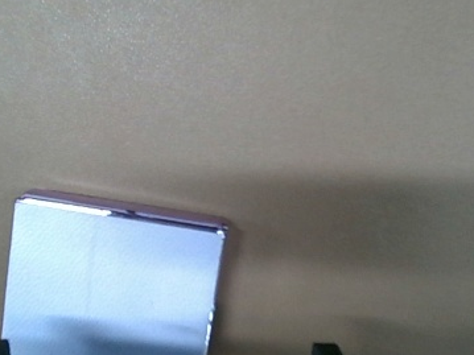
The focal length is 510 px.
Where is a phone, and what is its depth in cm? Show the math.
Location: (112, 280)
Edges: (5, 303), (209, 336)
Span in pixels = sqrt((209 - 5)^2 + (336 - 303)^2) = 207 px
Actual span ≈ 7.3 cm
Distance from the camera = focal length * actual span / span in pixels = 510 * 7.3 / 207 = 18.0 cm
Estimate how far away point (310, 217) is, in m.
0.184
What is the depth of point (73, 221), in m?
0.177
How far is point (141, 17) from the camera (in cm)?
18.3
